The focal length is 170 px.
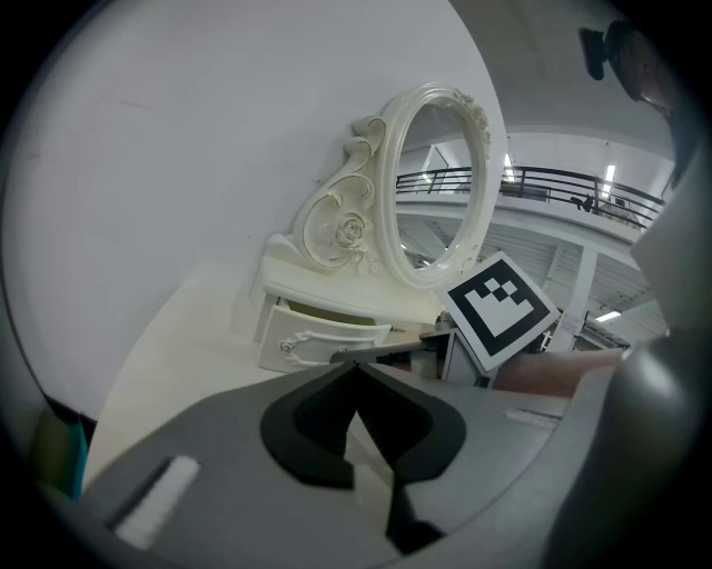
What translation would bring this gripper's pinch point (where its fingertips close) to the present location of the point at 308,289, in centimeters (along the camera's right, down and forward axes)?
(-5.9, -4.7, 6.9)

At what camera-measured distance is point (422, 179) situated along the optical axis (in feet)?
11.657

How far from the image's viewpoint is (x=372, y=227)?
337 mm

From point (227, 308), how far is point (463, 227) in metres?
0.801

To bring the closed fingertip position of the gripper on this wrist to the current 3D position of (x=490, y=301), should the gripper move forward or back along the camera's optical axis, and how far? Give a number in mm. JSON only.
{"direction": "back", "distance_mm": 20}

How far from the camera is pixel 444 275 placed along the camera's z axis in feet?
1.788

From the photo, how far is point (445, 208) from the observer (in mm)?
3034

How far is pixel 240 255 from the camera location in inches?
10.15

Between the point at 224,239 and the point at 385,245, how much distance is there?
313 millimetres

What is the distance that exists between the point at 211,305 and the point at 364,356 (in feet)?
0.953

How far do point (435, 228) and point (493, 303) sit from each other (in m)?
4.465

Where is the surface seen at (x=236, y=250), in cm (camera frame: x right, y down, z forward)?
(-20.5, -5.7, 25.2)

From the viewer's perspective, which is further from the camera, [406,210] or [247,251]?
[406,210]

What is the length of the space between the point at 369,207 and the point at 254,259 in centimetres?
24.1

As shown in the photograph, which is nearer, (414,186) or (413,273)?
(413,273)

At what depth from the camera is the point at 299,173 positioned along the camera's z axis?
0.263m

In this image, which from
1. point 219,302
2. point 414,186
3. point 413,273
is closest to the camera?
point 219,302

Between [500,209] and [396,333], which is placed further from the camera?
[500,209]

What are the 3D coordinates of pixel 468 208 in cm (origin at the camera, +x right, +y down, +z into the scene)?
(47.1, -31.2, 58.2)

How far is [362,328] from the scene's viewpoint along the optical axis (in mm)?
205

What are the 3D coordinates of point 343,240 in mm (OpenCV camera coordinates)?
(-21, -78, 296)

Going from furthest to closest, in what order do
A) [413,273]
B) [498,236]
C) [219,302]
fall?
[498,236] → [413,273] → [219,302]

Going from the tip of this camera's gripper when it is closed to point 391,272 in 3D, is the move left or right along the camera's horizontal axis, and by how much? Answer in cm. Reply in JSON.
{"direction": "right", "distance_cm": 8.1}

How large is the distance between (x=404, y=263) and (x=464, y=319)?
0.329m

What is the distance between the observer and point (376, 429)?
85mm

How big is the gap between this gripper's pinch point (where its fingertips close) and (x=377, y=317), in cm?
13.6

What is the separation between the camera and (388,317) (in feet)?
0.856
